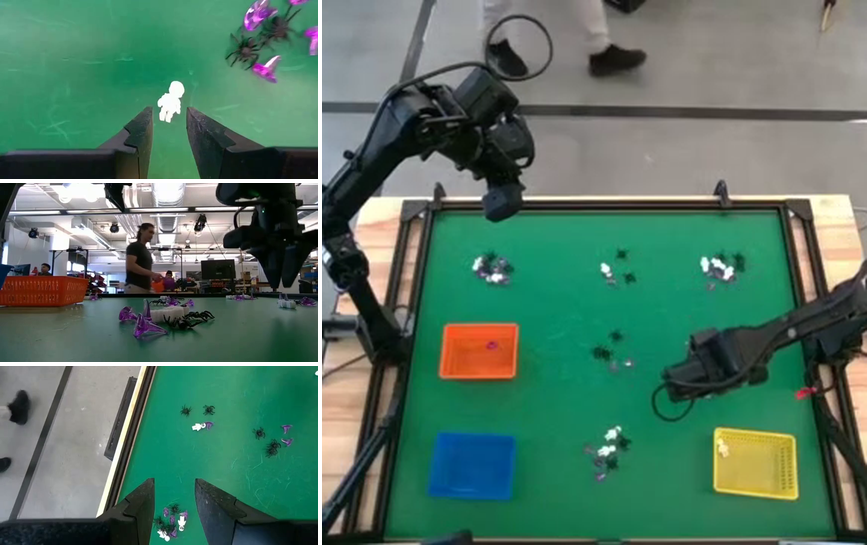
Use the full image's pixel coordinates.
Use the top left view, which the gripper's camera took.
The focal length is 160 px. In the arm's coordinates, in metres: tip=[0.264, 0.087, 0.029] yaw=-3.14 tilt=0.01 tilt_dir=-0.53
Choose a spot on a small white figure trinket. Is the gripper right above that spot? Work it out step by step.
Small white figure trinket: pixel (170, 105)
Going straight down, the gripper lands at: (169, 95)
Gap right in the image ≈ 0.001 m
Gap up in the image ≈ -0.010 m
Image right, in the arm's axes = (cos(yaw), sin(yaw)) = (cos(-3.14), sin(-3.14)) = (-1.000, -0.002)
Image up, in the arm's axes = (-sin(yaw), cos(yaw)) = (0.002, -1.000)
Move = gap right × image right + gap up × image up = 0.001 × (-1.000, -0.002) + (-0.010) × (0.002, -1.000) = (-0.001, 0.010) m
Goal = tip + move = (0.264, 0.087) + (-0.001, 0.010) = (0.263, 0.097) m
Length of the move = √((-0.001)² + 0.010²) = 0.010 m
Lined up (within 0.02 m)? 0.010 < 0.02, so yes
